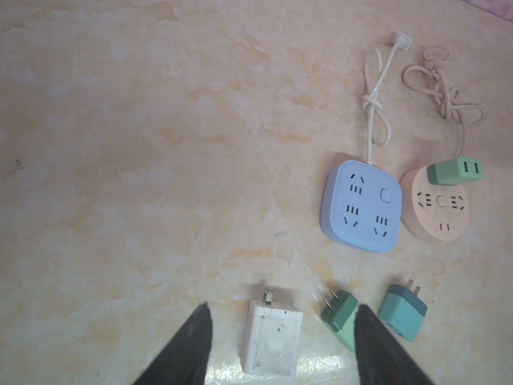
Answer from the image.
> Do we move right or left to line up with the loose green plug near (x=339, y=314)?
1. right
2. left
1.
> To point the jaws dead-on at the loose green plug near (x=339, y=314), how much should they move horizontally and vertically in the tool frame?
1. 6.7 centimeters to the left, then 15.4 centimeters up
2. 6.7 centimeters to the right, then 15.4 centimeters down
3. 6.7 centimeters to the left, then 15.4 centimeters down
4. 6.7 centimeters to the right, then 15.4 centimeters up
2.
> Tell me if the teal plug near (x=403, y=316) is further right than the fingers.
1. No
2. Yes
2.
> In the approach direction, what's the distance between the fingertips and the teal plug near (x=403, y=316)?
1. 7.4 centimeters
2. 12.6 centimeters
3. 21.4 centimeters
2.
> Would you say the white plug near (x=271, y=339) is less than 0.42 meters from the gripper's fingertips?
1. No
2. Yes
2.
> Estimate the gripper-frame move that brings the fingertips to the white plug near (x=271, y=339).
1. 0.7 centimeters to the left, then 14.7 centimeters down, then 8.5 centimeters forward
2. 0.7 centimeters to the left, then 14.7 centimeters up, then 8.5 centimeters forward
1.
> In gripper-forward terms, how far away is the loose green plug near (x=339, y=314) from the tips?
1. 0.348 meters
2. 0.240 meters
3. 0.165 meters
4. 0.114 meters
4.
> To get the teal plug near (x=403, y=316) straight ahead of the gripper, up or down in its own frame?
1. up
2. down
2.
